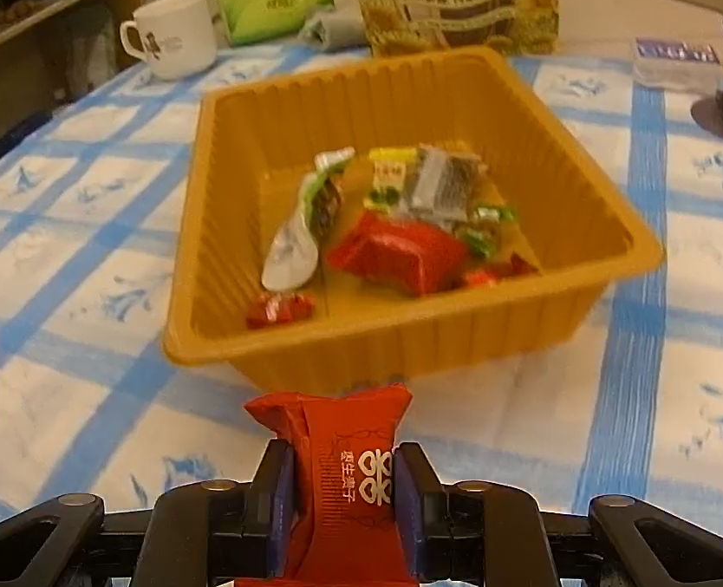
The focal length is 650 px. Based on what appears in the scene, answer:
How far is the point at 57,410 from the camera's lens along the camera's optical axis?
0.32 meters

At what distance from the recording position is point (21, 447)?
0.31 metres

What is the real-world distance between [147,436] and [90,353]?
0.270ft

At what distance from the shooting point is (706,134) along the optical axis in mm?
452

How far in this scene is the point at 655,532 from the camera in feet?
0.26

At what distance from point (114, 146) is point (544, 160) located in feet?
1.31

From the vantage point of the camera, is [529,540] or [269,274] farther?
[269,274]

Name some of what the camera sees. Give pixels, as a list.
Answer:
- orange tray (387, 348)

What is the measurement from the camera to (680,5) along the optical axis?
698 millimetres

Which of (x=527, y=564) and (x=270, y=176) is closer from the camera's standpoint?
(x=527, y=564)

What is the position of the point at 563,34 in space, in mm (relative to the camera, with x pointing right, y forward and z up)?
(218, 637, 279)

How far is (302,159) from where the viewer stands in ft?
1.55

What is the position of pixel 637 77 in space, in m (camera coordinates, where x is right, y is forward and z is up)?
(0.249, 0.524, 0.195)

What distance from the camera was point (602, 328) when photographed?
31.8 cm

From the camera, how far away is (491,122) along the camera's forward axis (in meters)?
0.43

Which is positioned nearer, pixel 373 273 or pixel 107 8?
pixel 373 273

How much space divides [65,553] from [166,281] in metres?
0.34

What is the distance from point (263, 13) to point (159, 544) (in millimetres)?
741
